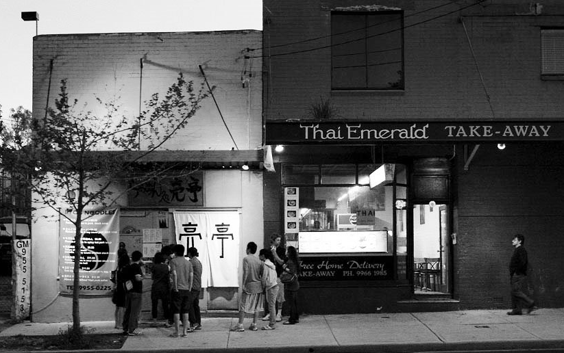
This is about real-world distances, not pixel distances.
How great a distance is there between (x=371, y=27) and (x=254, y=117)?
3.44 meters

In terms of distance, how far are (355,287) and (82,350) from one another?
6043mm

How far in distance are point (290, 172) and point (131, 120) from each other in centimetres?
373

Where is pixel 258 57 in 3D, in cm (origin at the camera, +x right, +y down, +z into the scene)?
(-52, -266, 1475)

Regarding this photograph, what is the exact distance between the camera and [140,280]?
1248cm

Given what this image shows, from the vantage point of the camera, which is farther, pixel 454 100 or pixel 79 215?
pixel 454 100

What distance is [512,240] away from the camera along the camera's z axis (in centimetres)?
1472

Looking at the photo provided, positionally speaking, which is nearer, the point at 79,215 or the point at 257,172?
the point at 79,215

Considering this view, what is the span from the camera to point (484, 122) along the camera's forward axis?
42.4ft

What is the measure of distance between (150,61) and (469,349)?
907cm

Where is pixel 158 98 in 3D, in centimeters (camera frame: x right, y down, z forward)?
(-275, -173, 1466)

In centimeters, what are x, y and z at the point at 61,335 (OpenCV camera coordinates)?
(-395, 285, 1175)

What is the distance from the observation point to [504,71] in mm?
14886

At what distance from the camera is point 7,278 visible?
75.7 ft

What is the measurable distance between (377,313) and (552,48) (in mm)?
7246

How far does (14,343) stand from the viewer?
11.8 metres

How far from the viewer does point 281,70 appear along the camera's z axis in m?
14.7

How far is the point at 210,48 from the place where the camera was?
14804mm

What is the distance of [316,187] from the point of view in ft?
48.4

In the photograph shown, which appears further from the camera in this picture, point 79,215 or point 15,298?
point 15,298

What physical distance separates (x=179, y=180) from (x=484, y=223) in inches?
271
